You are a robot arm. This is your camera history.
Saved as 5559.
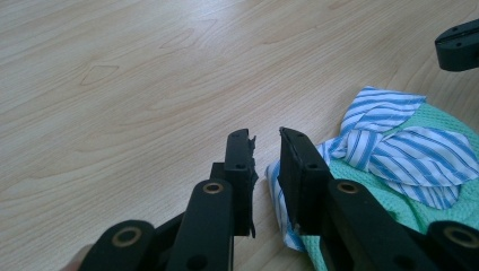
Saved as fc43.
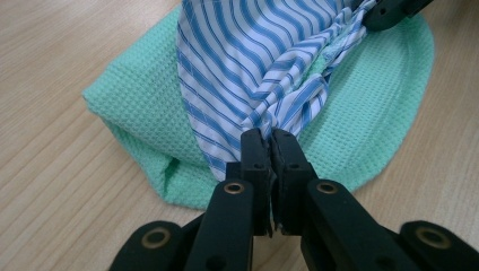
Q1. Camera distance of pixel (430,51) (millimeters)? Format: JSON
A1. {"estimate_mm": 140}

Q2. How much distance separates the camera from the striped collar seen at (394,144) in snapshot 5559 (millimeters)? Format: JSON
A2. {"estimate_mm": 152}

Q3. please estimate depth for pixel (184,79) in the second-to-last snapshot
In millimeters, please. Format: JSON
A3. {"estimate_mm": 194}

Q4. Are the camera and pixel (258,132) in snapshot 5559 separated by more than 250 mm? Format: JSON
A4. {"estimate": false}

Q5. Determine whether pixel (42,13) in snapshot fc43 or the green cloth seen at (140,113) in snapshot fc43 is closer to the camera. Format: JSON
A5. {"estimate": "green cloth seen at (140,113) in snapshot fc43"}

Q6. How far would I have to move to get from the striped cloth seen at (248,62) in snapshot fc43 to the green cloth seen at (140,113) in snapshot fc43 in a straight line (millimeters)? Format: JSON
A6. {"estimate_mm": 56}

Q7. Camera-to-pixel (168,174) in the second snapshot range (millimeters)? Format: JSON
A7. {"estimate_mm": 106}

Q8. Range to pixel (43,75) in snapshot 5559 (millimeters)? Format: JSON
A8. {"estimate_mm": 185}

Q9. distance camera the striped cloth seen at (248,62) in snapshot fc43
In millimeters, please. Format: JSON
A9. {"estimate_mm": 120}

